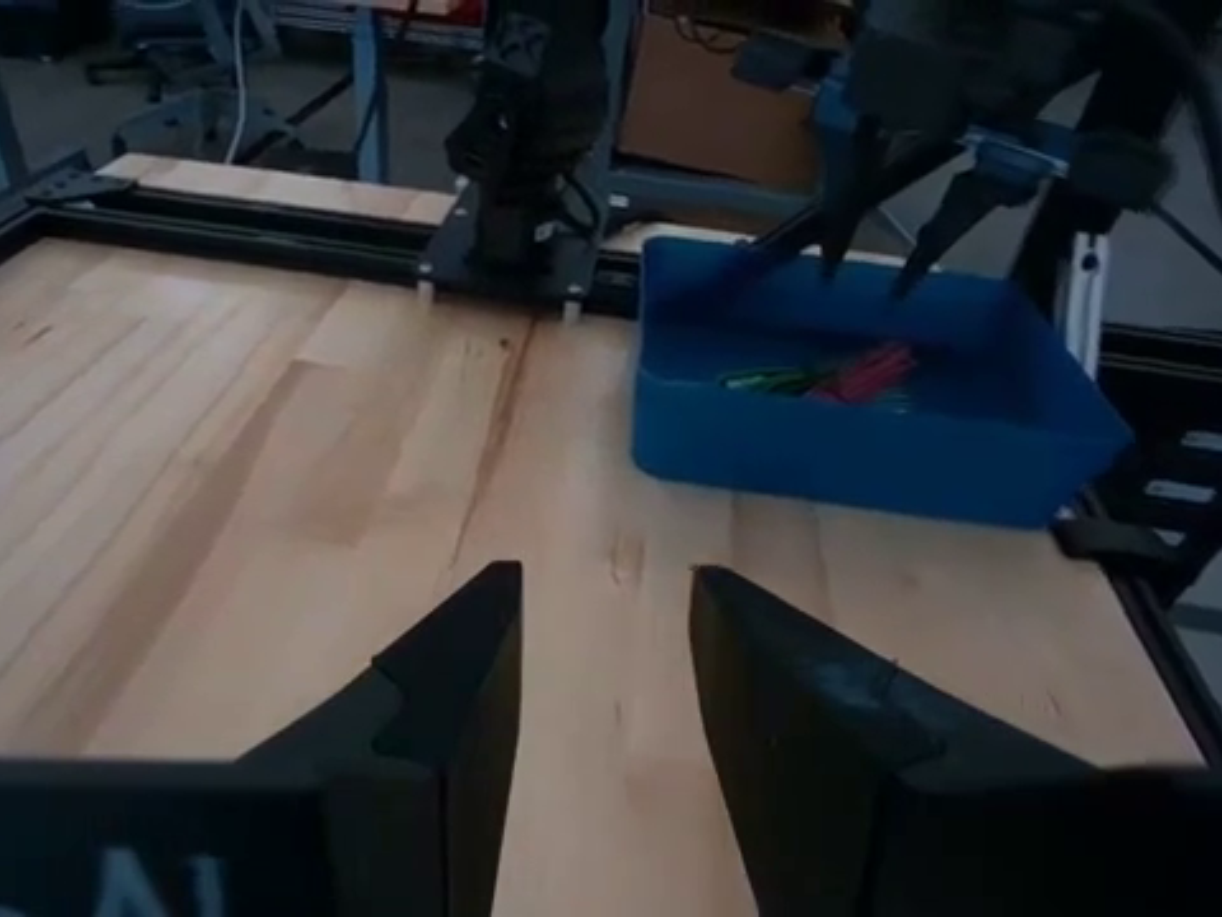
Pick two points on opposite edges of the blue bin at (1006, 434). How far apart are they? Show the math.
Physical size: about 27.1 cm
Edges: (640, 357), (1120, 417)
Size in pixels = sqrt((1120 - 640)^2 + (417 - 357)^2) = 484 px
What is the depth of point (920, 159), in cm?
37.1
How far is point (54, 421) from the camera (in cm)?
45.8
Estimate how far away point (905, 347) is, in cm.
54.3
